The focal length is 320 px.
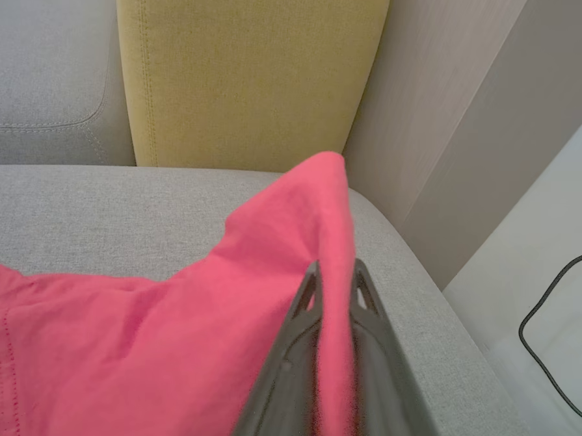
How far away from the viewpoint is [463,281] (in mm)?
623

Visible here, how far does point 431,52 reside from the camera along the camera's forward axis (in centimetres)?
38.1

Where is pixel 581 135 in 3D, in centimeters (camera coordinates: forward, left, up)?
(42.5, -42.7, 12.5)

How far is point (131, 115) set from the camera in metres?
0.47

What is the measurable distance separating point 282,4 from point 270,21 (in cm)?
2.2

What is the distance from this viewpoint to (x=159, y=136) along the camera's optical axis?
43.9 centimetres

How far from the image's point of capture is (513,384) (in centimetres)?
50.4

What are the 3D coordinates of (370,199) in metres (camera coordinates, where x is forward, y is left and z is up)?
(0.507, -0.128, 0.030)

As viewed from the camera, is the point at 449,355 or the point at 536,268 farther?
the point at 536,268

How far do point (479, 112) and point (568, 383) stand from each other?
1.442 ft

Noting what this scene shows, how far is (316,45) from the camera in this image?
396mm

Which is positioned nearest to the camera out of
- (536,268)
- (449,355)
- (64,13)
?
(449,355)

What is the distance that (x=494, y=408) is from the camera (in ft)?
0.72

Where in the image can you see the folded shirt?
(143,347)

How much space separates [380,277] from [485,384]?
126 mm

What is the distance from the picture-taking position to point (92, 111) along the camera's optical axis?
0.49 metres

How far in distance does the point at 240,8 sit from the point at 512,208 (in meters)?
0.52

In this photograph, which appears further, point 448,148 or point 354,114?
point 354,114
